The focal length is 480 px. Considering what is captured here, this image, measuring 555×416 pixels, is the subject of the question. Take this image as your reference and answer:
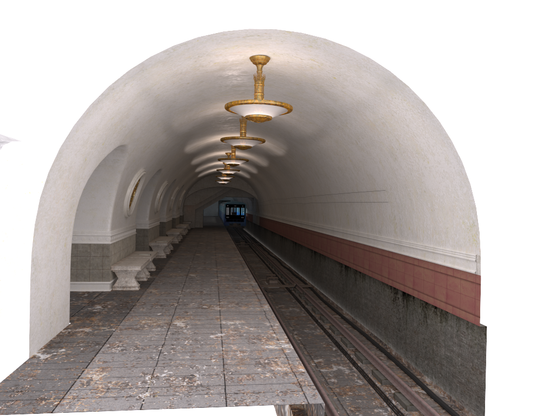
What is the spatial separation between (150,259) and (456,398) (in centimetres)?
751

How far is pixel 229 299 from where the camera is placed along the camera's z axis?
30.5ft

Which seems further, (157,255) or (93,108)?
(157,255)

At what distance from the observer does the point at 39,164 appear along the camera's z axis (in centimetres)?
747

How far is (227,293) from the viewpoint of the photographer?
32.5ft

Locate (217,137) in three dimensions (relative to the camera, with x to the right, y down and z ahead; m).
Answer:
(-1.89, -2.24, 15.20)

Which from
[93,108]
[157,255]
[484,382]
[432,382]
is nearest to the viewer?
[93,108]

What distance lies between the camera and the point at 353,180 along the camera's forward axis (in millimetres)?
11117

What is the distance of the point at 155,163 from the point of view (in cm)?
1285

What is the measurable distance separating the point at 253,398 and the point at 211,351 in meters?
1.53

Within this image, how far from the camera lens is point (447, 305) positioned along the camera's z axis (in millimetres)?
7213

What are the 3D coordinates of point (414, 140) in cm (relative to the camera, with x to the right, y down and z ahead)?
(205, -102, 718)

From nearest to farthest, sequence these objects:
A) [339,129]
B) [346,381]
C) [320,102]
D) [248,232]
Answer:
[346,381], [320,102], [339,129], [248,232]

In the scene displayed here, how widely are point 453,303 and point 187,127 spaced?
24.1ft

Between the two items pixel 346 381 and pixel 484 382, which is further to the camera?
pixel 346 381

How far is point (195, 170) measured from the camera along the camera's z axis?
24.4 m

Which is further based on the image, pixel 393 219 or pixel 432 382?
pixel 393 219

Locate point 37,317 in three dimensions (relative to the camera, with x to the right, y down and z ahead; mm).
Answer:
(-2910, 1329, 5820)

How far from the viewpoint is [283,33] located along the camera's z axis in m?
6.07

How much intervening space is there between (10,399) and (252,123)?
30.8 ft

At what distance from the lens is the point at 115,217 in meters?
10.3

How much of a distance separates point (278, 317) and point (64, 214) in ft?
19.8

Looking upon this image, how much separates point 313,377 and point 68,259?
4079 millimetres
